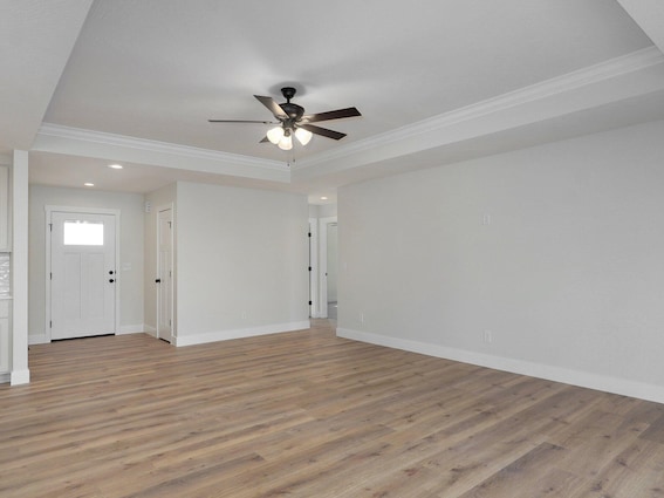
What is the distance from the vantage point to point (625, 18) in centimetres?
268

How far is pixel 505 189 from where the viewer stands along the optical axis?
4.93 metres

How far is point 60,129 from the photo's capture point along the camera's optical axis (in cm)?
467

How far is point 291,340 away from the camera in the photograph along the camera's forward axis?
6693 millimetres

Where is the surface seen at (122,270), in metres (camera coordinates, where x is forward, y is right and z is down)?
(7.47, -3.65, 0.37)

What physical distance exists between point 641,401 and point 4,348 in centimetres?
622

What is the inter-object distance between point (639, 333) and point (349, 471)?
3.08m

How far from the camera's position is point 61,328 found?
6919mm

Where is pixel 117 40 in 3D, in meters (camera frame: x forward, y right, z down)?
(2.88, -1.44, -1.40)

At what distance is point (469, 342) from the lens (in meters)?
5.27

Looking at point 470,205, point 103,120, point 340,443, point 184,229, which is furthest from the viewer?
point 184,229

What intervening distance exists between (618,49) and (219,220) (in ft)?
17.9

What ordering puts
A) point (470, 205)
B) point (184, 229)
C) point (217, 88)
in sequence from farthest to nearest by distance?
1. point (184, 229)
2. point (470, 205)
3. point (217, 88)

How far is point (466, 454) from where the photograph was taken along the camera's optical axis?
2.83m

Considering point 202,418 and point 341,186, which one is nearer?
point 202,418

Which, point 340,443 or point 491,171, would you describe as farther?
point 491,171

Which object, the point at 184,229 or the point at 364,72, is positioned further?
the point at 184,229

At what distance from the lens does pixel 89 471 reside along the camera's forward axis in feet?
8.53

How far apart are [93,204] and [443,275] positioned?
5792mm

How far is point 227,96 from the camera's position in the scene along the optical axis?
3.86 metres

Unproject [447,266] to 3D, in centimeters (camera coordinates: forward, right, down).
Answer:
(553, 148, 22)

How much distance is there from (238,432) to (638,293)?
3.71 metres

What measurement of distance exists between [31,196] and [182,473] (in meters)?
6.01
